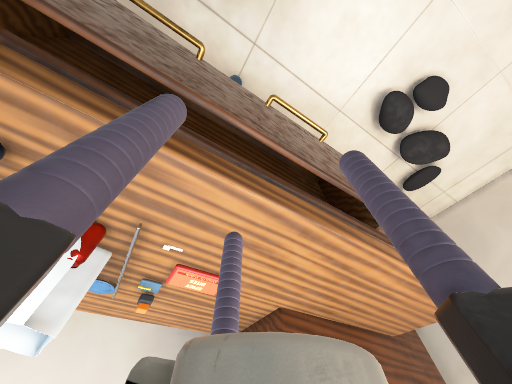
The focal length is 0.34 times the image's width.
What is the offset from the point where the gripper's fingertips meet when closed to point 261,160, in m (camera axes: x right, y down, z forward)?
(0.029, -0.147, 0.818)

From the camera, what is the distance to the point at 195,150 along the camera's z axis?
1.471 feet

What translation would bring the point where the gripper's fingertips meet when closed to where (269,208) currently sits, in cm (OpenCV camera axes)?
(3.6, 5.4, 35.4)

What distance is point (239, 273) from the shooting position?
0.471 feet

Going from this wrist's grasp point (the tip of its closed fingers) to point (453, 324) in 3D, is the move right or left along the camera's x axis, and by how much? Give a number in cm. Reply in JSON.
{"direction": "right", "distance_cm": 5.8}

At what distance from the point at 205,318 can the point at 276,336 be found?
1.104 metres

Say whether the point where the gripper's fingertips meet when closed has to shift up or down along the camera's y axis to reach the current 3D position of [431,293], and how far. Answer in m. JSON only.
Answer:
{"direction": "down", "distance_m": 0.044}

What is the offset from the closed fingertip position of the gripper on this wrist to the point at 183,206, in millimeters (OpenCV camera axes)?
(-184, 48, 345)

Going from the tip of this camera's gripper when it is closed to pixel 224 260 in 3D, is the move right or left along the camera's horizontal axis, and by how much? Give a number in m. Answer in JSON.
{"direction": "left", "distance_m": 0.024}

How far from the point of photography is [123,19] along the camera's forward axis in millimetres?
570

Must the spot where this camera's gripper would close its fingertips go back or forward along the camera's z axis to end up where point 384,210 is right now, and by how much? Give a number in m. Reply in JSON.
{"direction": "back", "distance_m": 0.056}

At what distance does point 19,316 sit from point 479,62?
1994 mm

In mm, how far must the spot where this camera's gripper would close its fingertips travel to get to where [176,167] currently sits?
328

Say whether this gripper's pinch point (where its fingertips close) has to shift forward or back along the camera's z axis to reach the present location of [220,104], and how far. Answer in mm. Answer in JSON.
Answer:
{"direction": "forward", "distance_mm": 364}

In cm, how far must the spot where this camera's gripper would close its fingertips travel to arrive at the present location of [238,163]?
38.2

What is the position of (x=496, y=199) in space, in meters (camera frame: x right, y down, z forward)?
(1.782, 0.056, 1.410)

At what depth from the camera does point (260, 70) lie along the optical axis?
101.2 centimetres

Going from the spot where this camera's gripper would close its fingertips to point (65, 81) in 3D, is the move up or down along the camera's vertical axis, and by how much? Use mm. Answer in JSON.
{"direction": "up", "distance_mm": 203}

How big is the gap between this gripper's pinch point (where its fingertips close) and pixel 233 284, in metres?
0.078

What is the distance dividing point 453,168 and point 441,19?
1000 mm
